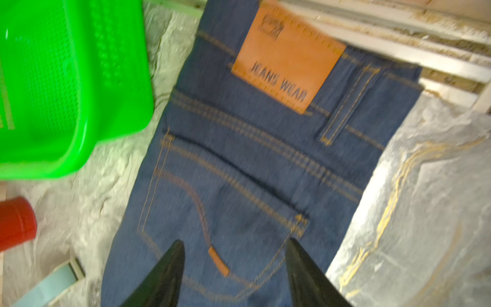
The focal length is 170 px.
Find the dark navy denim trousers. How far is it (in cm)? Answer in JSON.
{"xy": [253, 174], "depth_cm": 16.9}
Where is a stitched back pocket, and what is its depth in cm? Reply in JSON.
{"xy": [205, 206], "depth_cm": 18.8}
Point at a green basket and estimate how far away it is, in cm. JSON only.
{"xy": [94, 102], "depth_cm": 12.2}
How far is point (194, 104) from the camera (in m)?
0.17
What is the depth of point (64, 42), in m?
0.26
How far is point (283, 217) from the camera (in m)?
0.16
